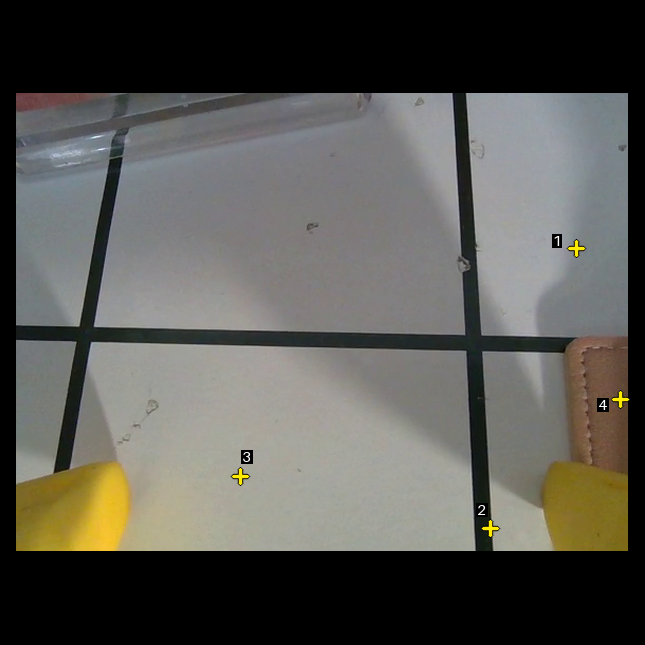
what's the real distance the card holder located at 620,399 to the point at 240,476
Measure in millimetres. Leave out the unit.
90
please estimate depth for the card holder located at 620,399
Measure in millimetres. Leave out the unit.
95
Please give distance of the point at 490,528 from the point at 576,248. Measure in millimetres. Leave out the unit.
74
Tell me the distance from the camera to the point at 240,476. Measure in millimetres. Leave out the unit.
98
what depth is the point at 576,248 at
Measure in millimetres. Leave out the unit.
108
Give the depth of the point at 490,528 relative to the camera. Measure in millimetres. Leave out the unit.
92
